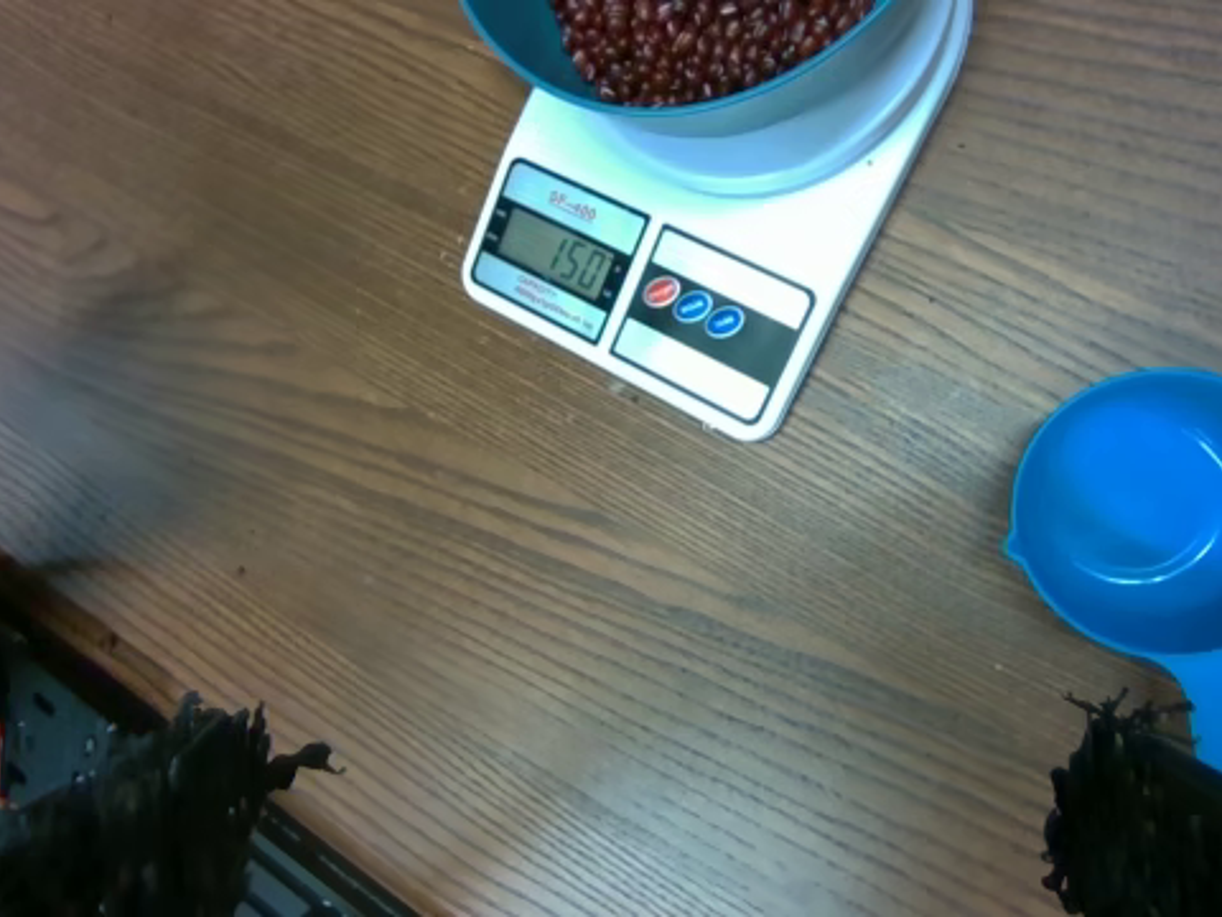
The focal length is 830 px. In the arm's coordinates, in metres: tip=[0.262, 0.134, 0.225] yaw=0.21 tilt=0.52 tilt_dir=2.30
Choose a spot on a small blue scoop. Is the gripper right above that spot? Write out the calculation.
Small blue scoop: at (1172, 543)
Going straight down, the gripper lands at: (843, 554)
Gap right in the picture ≈ 0.113 m
Gap up in the picture ≈ 0.008 m
Picture right, in the arm's axes = (cos(yaw), sin(yaw)) = (cos(0.21), sin(0.21)) = (0.978, 0.208)
Picture up, in the arm's axes = (-sin(yaw), cos(yaw)) = (-0.208, 0.978)
Move = gap right · picture right + gap up · picture up = 0.113 · (0.978, 0.208) + 0.008 · (-0.208, 0.978) = (0.109, 0.031) m
Goal = tip + move = (0.262, 0.134) + (0.109, 0.031) = (0.371, 0.165) m
Distance to move = √(0.109² + 0.031²) = 0.113 m
Lined up (within 0.02 m)? 0.113 ≥ 0.02, so no
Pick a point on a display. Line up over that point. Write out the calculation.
Display: at (543, 245)
Going straight down, the gripper lands at: (843, 554)
Gap right in the picture ≈ -0.123 m
Gap up in the picture ≈ 0.125 m
Picture right, in the arm's axes = (cos(yaw), sin(yaw)) = (cos(0.21), sin(0.21)) = (0.978, 0.208)
Picture up, in the arm's axes = (-sin(yaw), cos(yaw)) = (-0.208, 0.978)
Move = gap right · picture right + gap up · picture up = -0.123 · (0.978, 0.208) + 0.125 · (-0.208, 0.978) = (-0.146, 0.097) m
Goal = tip + move = (0.262, 0.134) + (-0.146, 0.097) = (0.116, 0.231) m
Distance to move = √((-0.146)² + 0.097²) = 0.175 m
Lined up to begin with (within 0.02 m)? 0.175 ≥ 0.02, so no
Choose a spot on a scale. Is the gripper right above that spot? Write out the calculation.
Scale: at (668, 250)
Going straight down, the gripper lands at: (843, 554)
Gap right in the picture ≈ -0.067 m
Gap up in the picture ≈ 0.119 m
Picture right, in the arm's axes = (cos(yaw), sin(yaw)) = (cos(0.21), sin(0.21)) = (0.978, 0.208)
Picture up, in the arm's axes = (-sin(yaw), cos(yaw)) = (-0.208, 0.978)
Move = gap right · picture right + gap up · picture up = -0.067 · (0.978, 0.208) + 0.119 · (-0.208, 0.978) = (-0.090, 0.102) m
Goal = tip + move = (0.262, 0.134) + (-0.090, 0.102) = (0.172, 0.236) m
Distance to move = √((-0.090)² + 0.102²) = 0.136 m
Lined up (within 0.02 m)? 0.136 ≥ 0.02, so no
